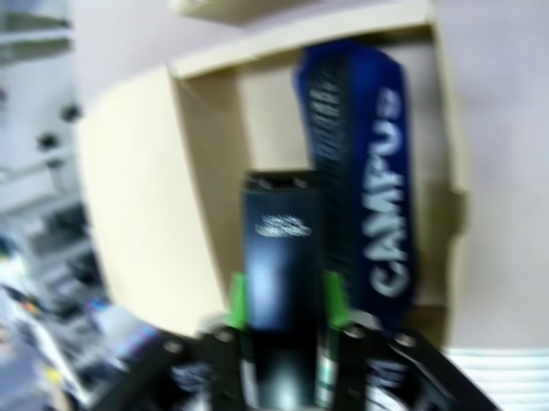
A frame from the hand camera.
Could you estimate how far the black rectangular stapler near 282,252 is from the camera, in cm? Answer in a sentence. The depth is 11.4 centimetres.
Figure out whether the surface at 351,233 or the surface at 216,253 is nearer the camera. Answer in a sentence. It looks like the surface at 351,233 is nearer.
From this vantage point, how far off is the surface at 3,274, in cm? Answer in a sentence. The depth is 123.1 centimetres.
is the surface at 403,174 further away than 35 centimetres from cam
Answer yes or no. No.
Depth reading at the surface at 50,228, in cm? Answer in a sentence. The camera is 213.4 centimetres from the surface at 50,228.
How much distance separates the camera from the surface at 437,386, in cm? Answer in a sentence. It's roughly 7.8 centimetres from the lens.
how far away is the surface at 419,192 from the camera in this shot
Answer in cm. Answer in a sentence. I'd say 24.7 centimetres.
